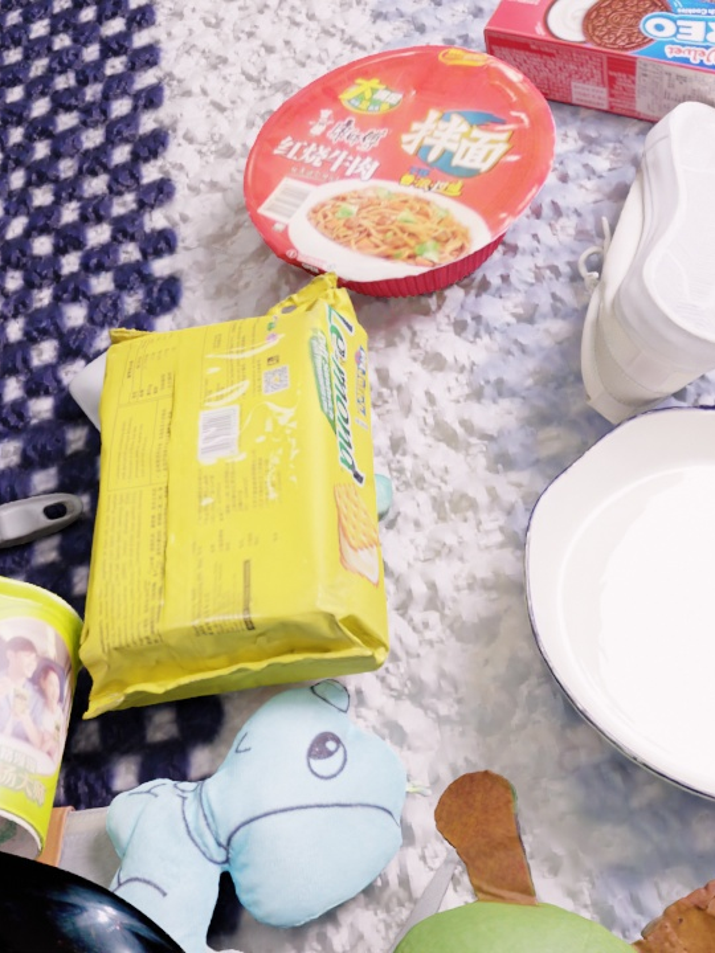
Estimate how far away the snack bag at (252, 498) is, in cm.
65.4
